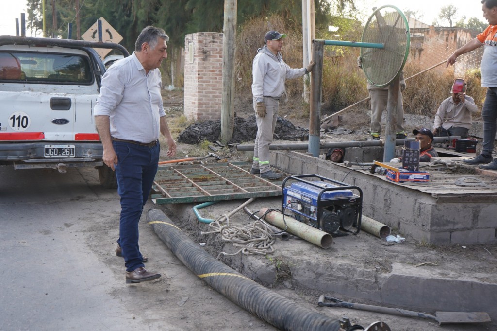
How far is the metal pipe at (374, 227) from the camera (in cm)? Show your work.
Edge pixels: (361, 220), (390, 233)
Actual size ≈ 32.6 cm
Size in pixels = √((390 − 361)² + (233 − 220)²) = 32 px
Focal length ≈ 510 px
Depth = focal length × actual size ÷ size in pixels = 510 × 32.6 ÷ 32 = 519.6 cm
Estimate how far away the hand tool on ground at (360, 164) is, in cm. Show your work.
Edge pixels: (343, 163), (374, 163)
Actual size ≈ 40.2 cm
Size in pixels = 374 − 343 = 31 px
Depth = focal length × actual size ÷ size in pixels = 510 × 40.2 ÷ 31 = 661.4 cm
